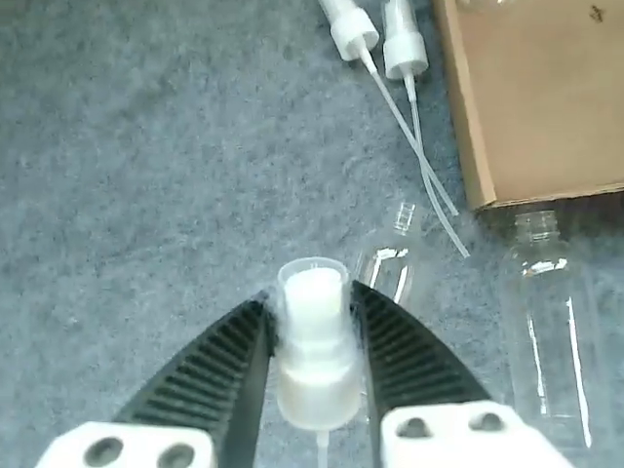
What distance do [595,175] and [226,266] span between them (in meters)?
0.207

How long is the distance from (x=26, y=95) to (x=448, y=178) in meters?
0.269

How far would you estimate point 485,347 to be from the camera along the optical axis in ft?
0.780

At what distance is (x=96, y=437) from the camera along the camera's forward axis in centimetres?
7.3

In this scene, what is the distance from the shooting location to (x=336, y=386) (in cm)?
11.9

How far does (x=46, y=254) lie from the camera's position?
282mm

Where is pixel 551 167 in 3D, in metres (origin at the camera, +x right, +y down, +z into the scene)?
(0.126, -0.035, 0.233)

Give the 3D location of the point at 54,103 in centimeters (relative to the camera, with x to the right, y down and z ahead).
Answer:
(-16.3, -8.3, 28.2)

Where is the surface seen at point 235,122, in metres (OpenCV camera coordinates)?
(-0.045, -0.066, 0.262)

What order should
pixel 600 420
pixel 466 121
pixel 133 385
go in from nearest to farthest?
pixel 466 121, pixel 600 420, pixel 133 385

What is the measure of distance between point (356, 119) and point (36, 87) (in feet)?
0.679

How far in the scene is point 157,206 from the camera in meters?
0.270

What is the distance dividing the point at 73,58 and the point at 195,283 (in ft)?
0.533

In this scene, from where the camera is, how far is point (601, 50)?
0.229m

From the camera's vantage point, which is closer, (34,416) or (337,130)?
(337,130)

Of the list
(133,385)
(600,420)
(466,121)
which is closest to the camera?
(466,121)

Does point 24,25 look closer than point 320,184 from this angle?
No

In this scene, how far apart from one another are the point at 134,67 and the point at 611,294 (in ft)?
0.984

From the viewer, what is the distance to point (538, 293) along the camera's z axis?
0.768 feet

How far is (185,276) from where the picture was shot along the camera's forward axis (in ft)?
0.876

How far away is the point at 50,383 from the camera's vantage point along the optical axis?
281 mm

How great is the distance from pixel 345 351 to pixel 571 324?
0.560ft

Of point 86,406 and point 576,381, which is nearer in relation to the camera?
point 576,381
